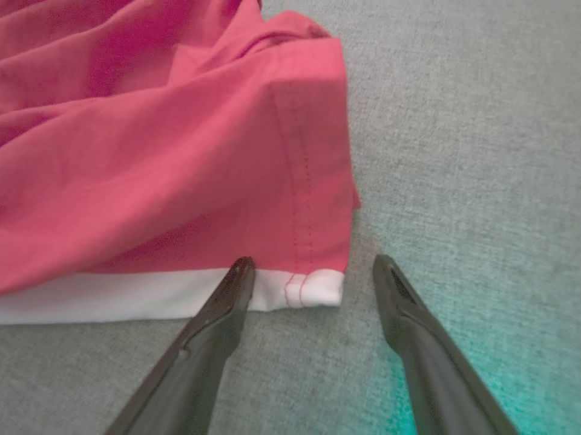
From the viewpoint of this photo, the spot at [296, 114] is 8.0 cm away.
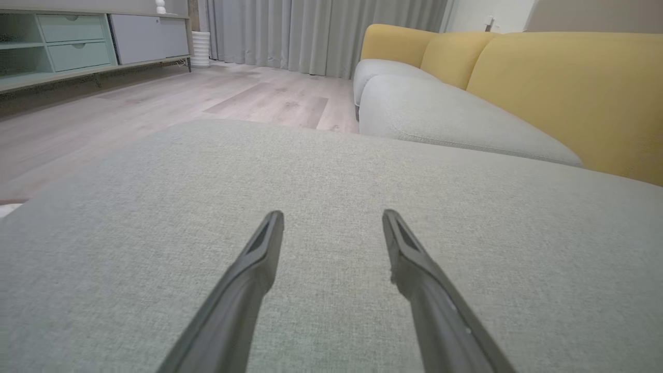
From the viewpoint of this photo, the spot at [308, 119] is 171.3 cm away.
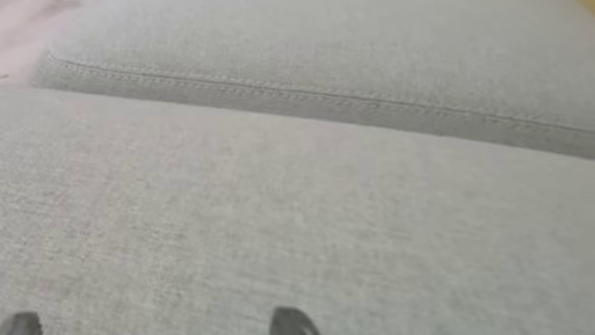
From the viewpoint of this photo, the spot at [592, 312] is 18.2 cm away.
